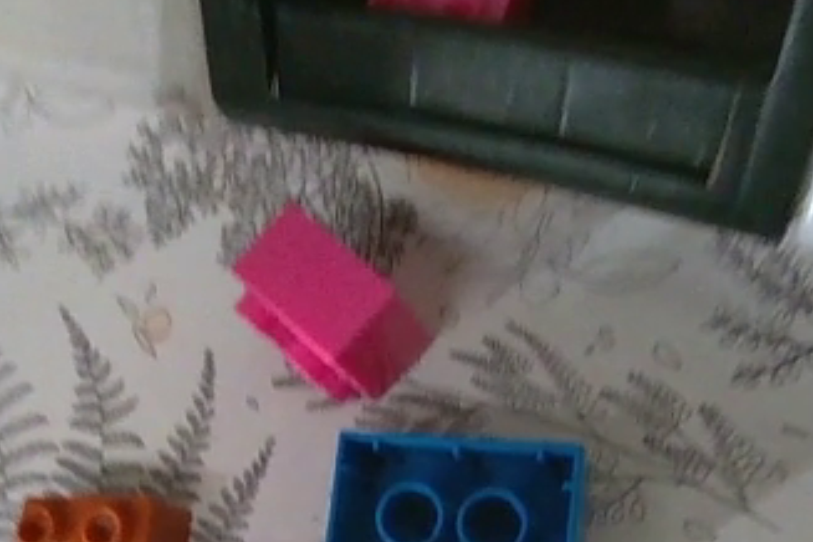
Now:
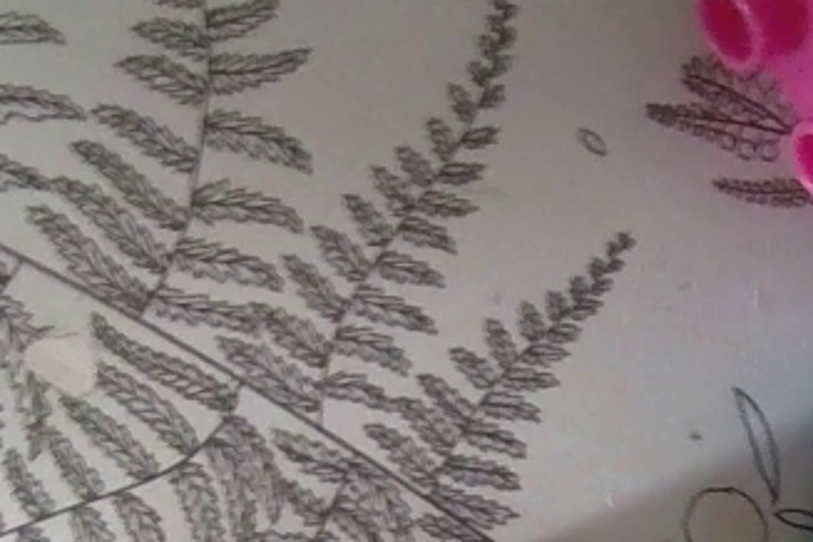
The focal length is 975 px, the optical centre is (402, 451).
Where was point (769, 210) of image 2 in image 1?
[330, 410]
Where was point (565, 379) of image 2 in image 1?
[257, 506]
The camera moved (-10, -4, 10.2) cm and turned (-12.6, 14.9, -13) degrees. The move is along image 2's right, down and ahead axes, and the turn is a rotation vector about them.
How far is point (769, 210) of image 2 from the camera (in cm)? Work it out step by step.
Same point in image 1: (330, 410)
Lens distortion: small
Corrected for the turn = (330, 410) rotated by (12.6, -14.9, 13) degrees = (96, 134)
Shift in x = 96 - 769 = -673 px
Pixels from centre = 96 - 402 = -306 px
Depth = (focal length * move right - pixels from centre * move ahead) / shift = (975 * (-10) - (-306) * 10.2) / (-673) = (-9750 - (-3121.2)) / (-673) = -6628.8 / (-673) = 9.8 cm
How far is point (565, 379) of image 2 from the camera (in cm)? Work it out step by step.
Same point in image 1: (257, 506)
Lens distortion: small
Corrected for the turn = (257, 506) rotated by (12.6, -14.9, 13) degrees = (-7, 218)
Shift in x = -7 - 565 = -572 px
Pixels from centre = -7 - 402 = -409 px
Depth = (focal length * move right - pixels from centre * move ahead) / shift = (975 * (-10) - (-409) * 10.2) / (-572) = (-9750 - (-4171.8)) / (-572) = -5578.2 / (-572) = 9.8 cm
